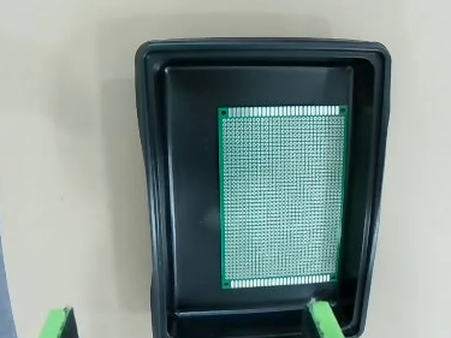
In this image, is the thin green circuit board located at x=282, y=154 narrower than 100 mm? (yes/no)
Yes.
